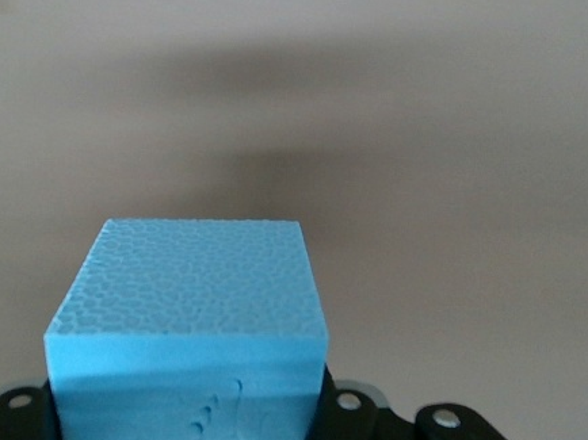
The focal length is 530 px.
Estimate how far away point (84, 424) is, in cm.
11.7
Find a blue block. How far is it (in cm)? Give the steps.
Pixel: (187, 335)
Endpoints: (45, 345), (327, 345)
Size in the image = 327 - 45 = 282 px
Actual size ≈ 6.1 cm
Distance = focal length * actual size / size in the image = 530 * 6.1 / 282 = 11.5 cm
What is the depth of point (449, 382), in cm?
34.2
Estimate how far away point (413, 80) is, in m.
0.286
